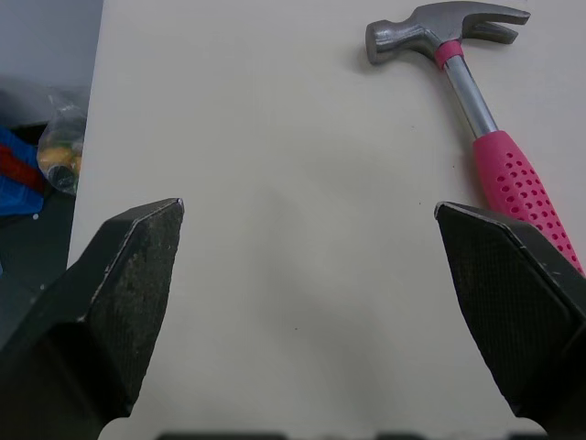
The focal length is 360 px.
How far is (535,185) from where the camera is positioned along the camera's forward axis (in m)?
0.155

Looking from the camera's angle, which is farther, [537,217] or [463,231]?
[537,217]

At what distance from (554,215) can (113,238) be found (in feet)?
0.548

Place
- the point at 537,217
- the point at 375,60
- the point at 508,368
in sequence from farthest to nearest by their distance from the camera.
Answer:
the point at 375,60
the point at 537,217
the point at 508,368

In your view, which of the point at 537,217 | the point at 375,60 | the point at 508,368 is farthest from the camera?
the point at 375,60

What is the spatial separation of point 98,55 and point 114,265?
0.837 ft

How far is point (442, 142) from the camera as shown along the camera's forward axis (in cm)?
18.0

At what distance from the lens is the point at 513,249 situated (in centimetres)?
6.7

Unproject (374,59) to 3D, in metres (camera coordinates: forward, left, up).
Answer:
(0.198, -0.044, 0.087)

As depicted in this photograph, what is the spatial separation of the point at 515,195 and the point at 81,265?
0.534 ft

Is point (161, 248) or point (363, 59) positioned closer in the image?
point (161, 248)

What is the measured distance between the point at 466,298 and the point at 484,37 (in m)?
0.171

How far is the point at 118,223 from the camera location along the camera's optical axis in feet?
0.232

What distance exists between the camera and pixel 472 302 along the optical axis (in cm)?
8.4

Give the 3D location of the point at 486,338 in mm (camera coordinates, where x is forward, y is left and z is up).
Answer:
(78, -42, -27)

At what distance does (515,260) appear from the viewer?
6.7 cm

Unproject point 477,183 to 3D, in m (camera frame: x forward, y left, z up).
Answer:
(0.172, -0.087, 0.016)

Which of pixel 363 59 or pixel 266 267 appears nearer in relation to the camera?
pixel 266 267

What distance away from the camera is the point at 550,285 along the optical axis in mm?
59

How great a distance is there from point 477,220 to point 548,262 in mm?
20

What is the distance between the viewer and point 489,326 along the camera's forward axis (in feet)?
0.251

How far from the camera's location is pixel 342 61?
0.684 feet

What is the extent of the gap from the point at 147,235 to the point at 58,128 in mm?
983
